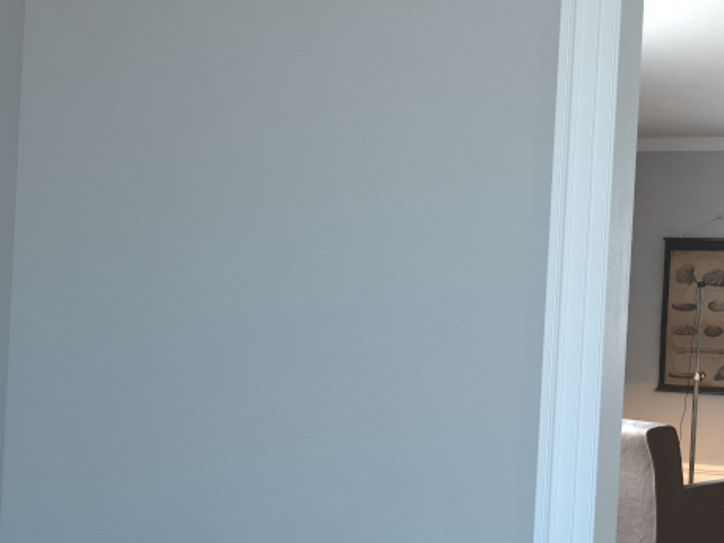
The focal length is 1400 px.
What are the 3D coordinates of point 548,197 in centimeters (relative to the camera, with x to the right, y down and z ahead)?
(43, -17, 325)

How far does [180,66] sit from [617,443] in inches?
58.3

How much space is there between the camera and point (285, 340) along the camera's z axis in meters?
3.50

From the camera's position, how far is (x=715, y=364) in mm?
10118

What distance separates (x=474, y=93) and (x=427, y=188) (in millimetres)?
249

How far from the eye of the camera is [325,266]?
3472mm

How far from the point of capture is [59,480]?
374 cm

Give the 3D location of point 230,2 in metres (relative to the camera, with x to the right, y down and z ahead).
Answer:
(-0.34, -0.69, 3.63)

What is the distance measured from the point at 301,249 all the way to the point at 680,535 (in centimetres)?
347

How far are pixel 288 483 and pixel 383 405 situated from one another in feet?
1.06

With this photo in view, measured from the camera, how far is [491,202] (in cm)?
331

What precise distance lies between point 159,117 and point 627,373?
7.26 m

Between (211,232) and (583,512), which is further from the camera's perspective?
(211,232)

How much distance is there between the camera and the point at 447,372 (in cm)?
332

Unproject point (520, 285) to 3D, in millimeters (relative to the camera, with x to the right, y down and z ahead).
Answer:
(370, 34, 3266)

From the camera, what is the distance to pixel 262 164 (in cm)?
356

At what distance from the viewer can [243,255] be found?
356 centimetres

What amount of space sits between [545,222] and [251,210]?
2.54ft

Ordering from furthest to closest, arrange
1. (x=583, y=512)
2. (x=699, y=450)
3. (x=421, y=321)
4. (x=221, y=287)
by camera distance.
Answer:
1. (x=699, y=450)
2. (x=221, y=287)
3. (x=421, y=321)
4. (x=583, y=512)

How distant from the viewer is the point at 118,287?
3.71m

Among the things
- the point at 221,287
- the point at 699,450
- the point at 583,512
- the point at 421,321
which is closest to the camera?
the point at 583,512

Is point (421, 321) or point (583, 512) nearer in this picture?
point (583, 512)

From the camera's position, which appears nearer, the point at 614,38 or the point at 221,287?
the point at 614,38
